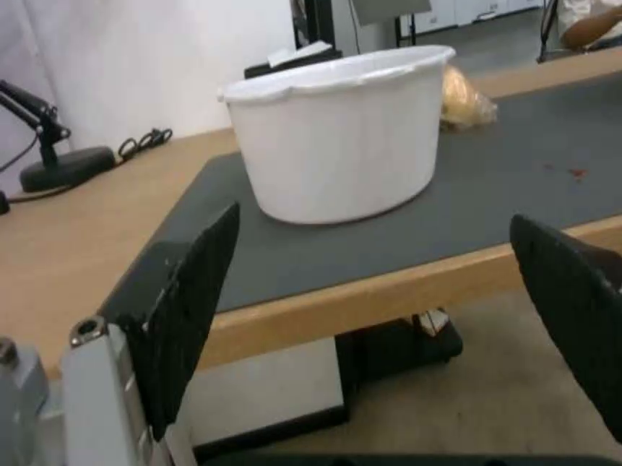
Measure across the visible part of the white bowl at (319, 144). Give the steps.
Actual size ≈ 18.1 cm
Opposite edges: (244, 161), (439, 118)
Apparent size = √((439 - 244)² + (161 - 118)²) = 200 px
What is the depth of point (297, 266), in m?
0.274
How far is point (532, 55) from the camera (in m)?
3.137
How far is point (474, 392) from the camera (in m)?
1.158
